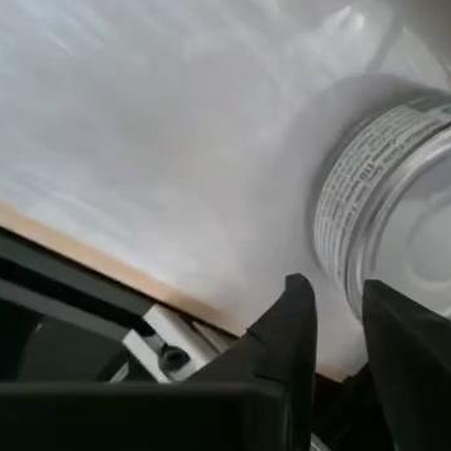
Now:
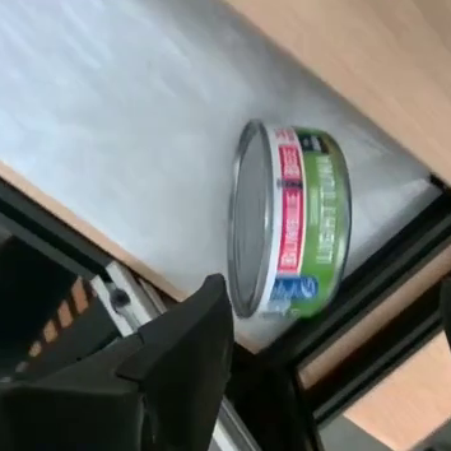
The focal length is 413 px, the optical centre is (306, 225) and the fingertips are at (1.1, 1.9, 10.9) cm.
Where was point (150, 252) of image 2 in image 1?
[207, 283]
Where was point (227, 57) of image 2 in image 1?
out of view
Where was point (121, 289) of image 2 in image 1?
[173, 345]
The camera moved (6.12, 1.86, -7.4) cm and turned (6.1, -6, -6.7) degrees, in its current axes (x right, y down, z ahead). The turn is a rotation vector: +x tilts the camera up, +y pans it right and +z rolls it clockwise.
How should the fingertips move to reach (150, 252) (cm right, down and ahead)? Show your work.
Same point in image 1: (207, 283)
Lens distortion: small
Corrected for the turn = (207, 283) rotated by (-6.1, 6, 6.7) degrees = (242, 317)
Shift in x = 242 - 150 = 92 px
Pixels from centre = 242 - 306 = -64 px
Depth = (focal length · move right - pixels from centre · move ahead) / shift = (413 · 6.12 - (-64) · (-7.4)) / 92 = (2527.56 - 473.6) / 92 = 2053.96 / 92 = 22.3 cm
Right of the camera = (x - centre x) · depth / focal length = (150 - 306) · 22.3 / 413 = -8.4 cm
Down from the camera = (y - centre y) · depth / focal length = (252 - 225) · 22.3 / 413 = 1.5 cm
From the fingertips = (right, down, depth) - fingertips = (-8.4, 1.5, 22.3) - (1.1, 1.9, 10.9) = (-9.5, -0.4, 11.4) cm
If I closed now, would that point be between the fingertips? no
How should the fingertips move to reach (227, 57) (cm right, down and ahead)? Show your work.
Same point in image 1: out of view, so can't triangulate
Estimated depth ≈ 19.1 cm
Right of the camera = (x - centre x) · depth / focal length = (227 - 306) · 19.1 / 413 = -3.7 cm
Down from the camera = (y - centre y) · depth / focal length = (57 - 225) · 19.1 / 413 = -7.8 cm
From the fingertips = (right, down, depth) - fingertips = (-3.7, -7.8, 19.1) - (1.1, 1.9, 10.9) = (-4.8, -9.7, 8.2) cm
If I closed now, would that point be between the fingertips? no
